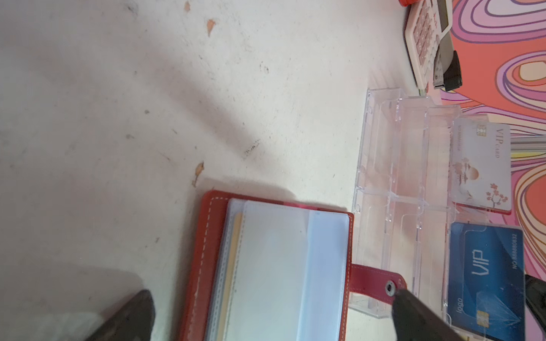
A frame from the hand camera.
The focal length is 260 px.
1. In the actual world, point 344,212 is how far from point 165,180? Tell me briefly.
Somewhere around 0.162 m.
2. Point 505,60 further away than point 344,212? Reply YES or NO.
YES
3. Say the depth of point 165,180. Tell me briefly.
Roughly 0.104 m from the viewpoint.
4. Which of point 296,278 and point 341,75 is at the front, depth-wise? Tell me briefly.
Point 296,278.
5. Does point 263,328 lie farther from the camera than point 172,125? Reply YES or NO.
YES
